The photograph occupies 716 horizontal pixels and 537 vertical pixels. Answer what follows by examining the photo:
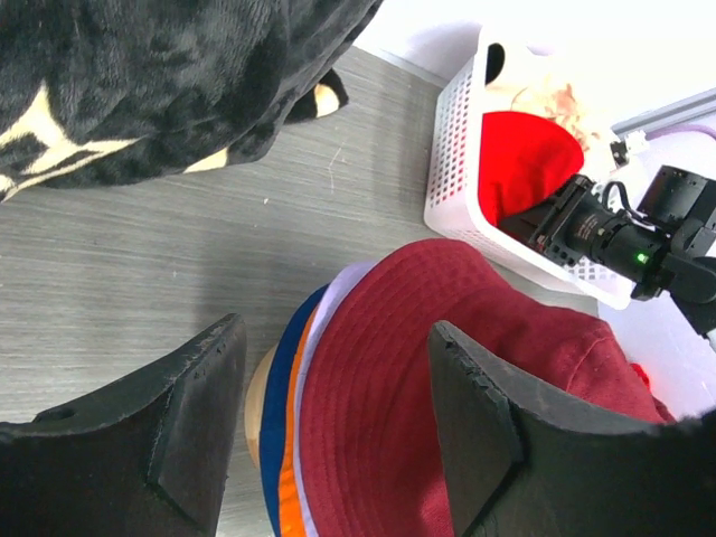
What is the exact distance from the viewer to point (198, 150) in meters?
0.29

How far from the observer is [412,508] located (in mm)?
227

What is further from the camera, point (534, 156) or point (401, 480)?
point (534, 156)

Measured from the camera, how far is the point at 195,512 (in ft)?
0.31

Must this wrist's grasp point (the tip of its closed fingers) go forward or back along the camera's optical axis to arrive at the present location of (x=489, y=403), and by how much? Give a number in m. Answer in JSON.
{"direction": "back", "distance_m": 0.063}

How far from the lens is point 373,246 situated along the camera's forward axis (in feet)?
1.74

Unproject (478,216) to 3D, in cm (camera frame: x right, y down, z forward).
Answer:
(12.0, -5.2, 48.7)

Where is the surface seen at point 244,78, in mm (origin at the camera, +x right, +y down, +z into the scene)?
(-57, -95, 241)

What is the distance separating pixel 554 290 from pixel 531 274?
10.0 cm

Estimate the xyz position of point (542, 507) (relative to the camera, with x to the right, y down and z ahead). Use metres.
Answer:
(0.025, 0.032, 0.066)

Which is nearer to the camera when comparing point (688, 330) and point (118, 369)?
point (118, 369)

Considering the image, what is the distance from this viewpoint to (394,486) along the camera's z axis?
0.24 m

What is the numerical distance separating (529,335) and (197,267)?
0.28 meters

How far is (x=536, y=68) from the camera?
0.57 metres

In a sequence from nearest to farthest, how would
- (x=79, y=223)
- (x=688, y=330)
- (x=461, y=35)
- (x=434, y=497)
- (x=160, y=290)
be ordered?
(x=434, y=497) < (x=79, y=223) < (x=160, y=290) < (x=461, y=35) < (x=688, y=330)

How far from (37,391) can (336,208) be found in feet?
1.01

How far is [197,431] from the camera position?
9.7 centimetres

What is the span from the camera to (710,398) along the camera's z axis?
0.72m

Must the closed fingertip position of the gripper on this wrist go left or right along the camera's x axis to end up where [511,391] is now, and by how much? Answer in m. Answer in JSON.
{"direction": "right", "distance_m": 0.036}

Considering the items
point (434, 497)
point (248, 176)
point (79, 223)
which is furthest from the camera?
point (248, 176)

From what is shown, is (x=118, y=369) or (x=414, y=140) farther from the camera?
(x=414, y=140)

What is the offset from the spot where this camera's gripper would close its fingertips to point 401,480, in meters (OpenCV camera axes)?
(0.028, 0.085, 0.086)

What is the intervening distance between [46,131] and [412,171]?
43.9 cm

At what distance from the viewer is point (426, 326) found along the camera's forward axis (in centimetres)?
26.4

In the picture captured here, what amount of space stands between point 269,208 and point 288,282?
72 millimetres

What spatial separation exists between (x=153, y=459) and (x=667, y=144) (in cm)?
92.9

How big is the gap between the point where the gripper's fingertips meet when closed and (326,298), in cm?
13.8
